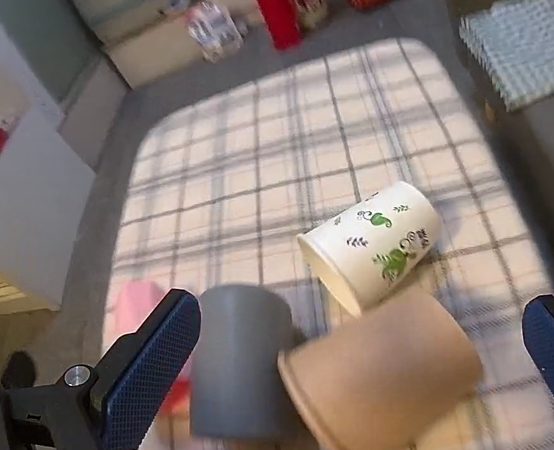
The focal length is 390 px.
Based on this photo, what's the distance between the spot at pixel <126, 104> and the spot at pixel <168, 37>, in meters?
Straight line: 0.399 meters.
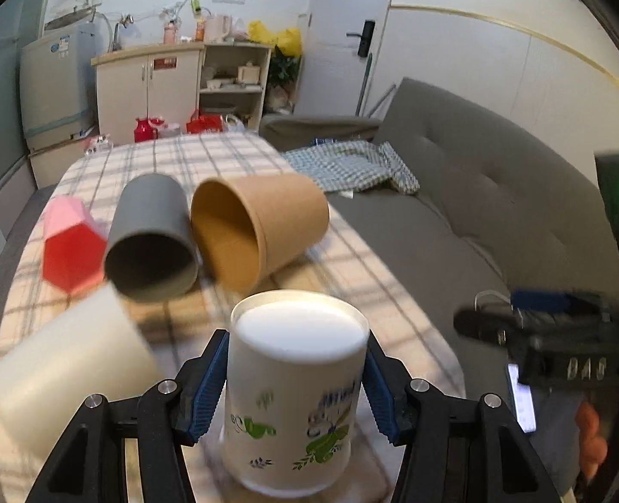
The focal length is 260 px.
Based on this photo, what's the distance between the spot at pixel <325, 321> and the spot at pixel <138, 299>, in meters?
Straight line: 0.155 meters.
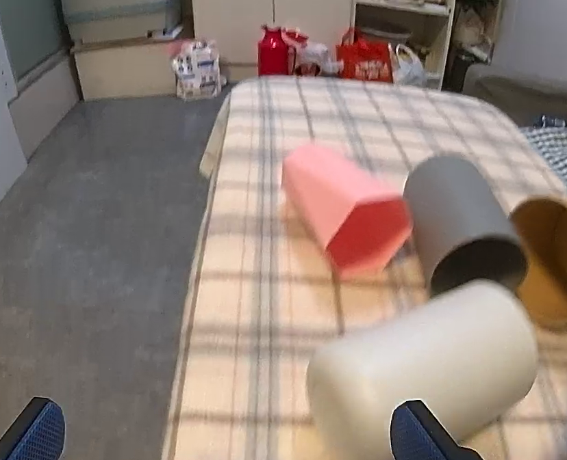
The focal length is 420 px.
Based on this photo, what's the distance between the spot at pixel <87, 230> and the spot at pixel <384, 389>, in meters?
Straight line: 1.102 meters.
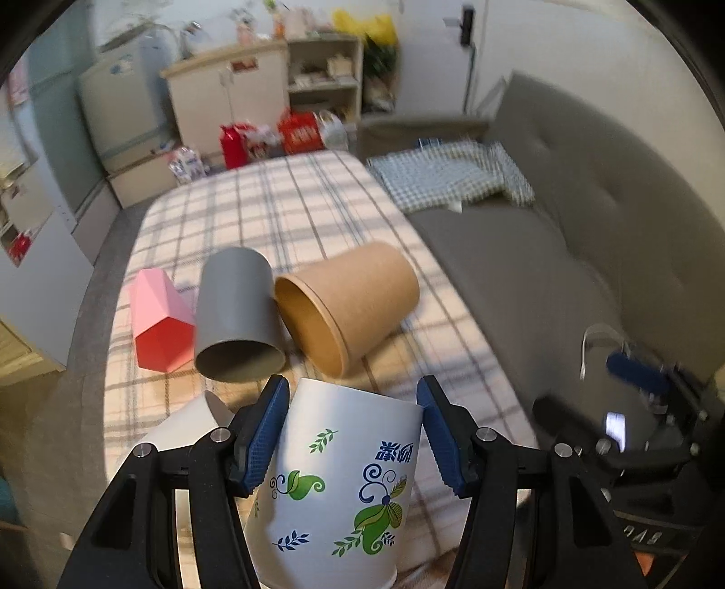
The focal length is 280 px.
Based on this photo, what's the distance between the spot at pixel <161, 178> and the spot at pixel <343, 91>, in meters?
Straight line: 1.362 meters.
